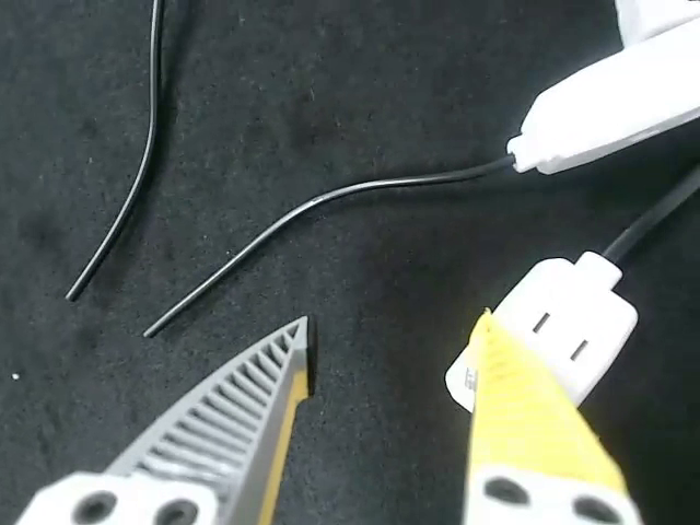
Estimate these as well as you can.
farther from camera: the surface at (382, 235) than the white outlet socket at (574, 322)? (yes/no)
Yes
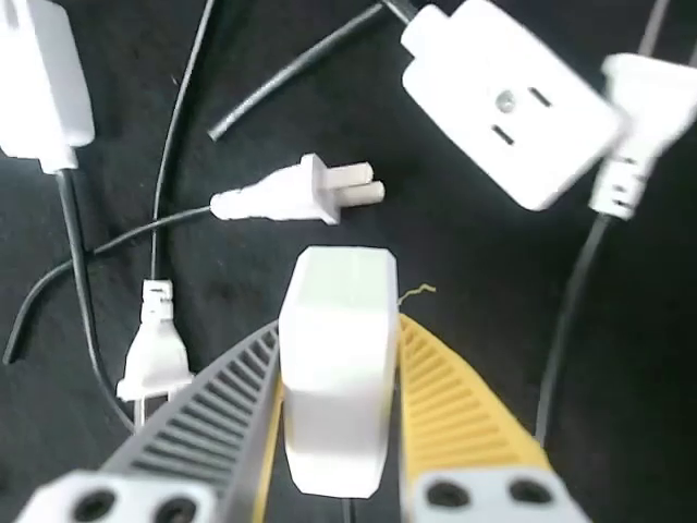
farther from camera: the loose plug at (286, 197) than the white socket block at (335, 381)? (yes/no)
Yes
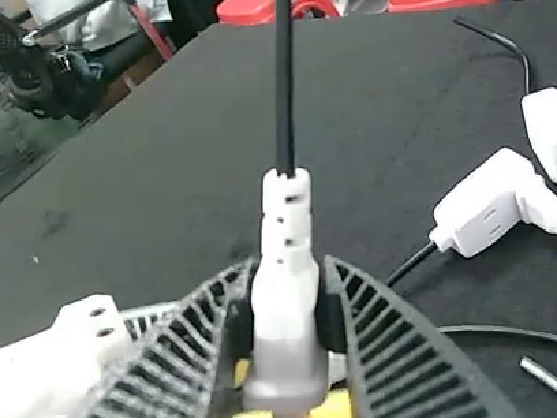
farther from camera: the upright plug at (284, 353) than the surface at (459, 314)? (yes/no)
No
